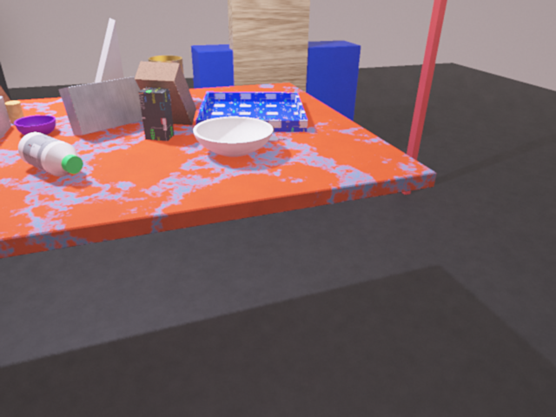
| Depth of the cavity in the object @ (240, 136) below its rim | 42 millimeters |
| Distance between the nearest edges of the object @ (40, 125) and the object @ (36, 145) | 131 millimeters |
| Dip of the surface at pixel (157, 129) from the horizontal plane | 90 deg |
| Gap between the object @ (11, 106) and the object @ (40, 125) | 49 millimeters |
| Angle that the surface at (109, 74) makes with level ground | 90 deg |
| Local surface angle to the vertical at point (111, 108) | 15 deg |
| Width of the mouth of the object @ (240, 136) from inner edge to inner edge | 141 millimeters |
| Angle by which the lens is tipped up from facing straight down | 61 deg |
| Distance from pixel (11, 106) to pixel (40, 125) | 128 millimeters |
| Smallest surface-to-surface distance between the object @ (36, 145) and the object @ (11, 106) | 254 millimeters |
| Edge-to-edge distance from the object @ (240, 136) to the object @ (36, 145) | 196 millimeters |
